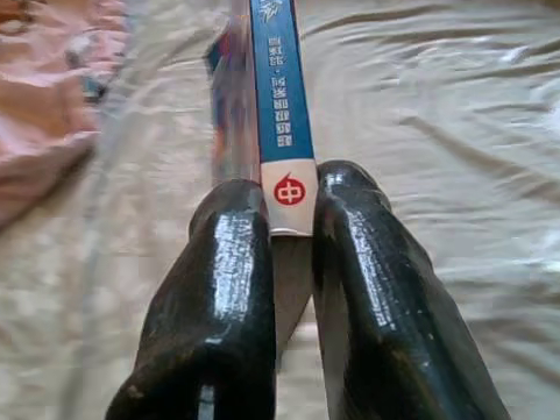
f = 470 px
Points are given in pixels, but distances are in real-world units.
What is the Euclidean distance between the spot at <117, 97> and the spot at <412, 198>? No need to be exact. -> That's roughly 456 mm.
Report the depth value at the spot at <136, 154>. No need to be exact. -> About 607 mm from the camera.
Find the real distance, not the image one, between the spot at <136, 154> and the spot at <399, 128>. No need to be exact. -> They're about 345 mm apart.
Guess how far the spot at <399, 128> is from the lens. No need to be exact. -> 608 mm from the camera.
